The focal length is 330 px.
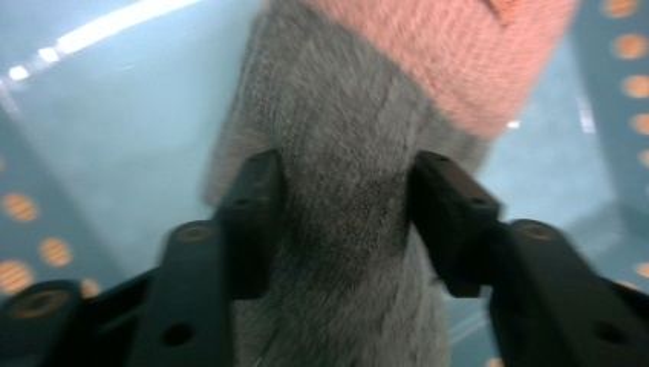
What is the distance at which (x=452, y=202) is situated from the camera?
0.08 meters

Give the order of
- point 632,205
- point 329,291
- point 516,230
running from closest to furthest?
1. point 516,230
2. point 329,291
3. point 632,205

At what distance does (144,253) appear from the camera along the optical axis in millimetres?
124

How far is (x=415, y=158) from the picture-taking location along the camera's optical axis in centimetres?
10.2

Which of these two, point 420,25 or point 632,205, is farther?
point 632,205

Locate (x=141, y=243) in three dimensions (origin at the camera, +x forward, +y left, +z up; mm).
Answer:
(123, 68, -22)

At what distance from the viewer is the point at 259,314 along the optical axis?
9.9 centimetres

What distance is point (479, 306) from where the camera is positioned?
0.16m

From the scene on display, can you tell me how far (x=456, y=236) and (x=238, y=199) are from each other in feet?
0.17

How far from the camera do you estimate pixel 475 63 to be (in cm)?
10.9

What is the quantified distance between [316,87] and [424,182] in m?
0.04

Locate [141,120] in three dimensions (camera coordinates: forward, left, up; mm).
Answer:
(116, 64, 22)

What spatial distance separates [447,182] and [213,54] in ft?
0.29

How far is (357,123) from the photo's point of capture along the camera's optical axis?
0.322 feet

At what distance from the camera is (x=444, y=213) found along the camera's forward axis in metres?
0.08

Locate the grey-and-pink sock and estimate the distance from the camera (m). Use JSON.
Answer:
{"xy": [352, 176], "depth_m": 0.097}

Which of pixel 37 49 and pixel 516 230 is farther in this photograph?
pixel 37 49

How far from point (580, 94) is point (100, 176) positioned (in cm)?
19.8
